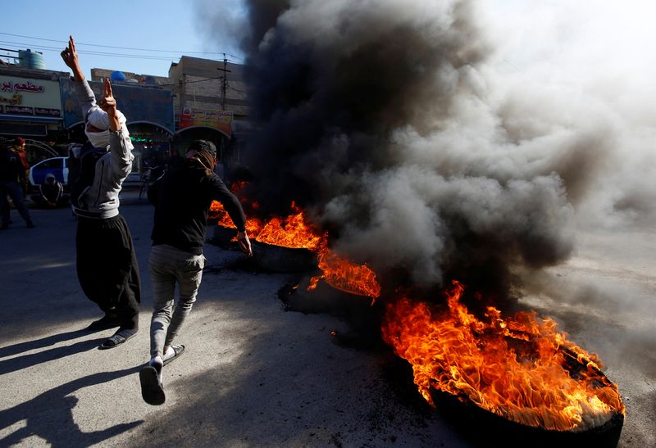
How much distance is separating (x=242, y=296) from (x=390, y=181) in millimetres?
2581

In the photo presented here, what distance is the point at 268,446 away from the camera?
7.71 feet

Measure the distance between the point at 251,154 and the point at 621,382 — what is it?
778 centimetres

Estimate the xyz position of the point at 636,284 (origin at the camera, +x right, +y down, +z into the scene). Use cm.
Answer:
(518, 102, 593)

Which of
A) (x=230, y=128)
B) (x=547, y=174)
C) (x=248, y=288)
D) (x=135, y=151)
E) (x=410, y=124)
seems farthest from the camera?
(x=230, y=128)

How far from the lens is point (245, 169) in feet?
33.5

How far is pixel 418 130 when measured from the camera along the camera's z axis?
675 cm

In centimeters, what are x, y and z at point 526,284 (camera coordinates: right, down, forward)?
(295, 90, 525)

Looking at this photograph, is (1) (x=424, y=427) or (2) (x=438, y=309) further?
(2) (x=438, y=309)

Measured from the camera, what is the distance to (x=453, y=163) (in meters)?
4.66

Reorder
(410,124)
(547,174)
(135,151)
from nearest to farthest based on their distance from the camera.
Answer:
1. (547,174)
2. (410,124)
3. (135,151)

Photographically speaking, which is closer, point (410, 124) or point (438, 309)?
point (438, 309)

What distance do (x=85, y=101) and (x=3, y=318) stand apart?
9.06ft

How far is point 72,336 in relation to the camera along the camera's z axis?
366 cm

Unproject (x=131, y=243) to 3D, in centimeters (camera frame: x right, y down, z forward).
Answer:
(-204, 20, 368)

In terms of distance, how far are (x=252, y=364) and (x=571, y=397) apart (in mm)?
2527

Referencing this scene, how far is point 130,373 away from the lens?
3.07 m

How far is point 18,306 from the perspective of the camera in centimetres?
434

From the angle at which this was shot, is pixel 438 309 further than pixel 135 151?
No

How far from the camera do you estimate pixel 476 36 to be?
6.59 meters

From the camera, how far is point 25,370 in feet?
10.0

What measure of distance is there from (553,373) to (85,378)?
3.73 m

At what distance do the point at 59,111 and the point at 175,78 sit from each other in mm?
13608
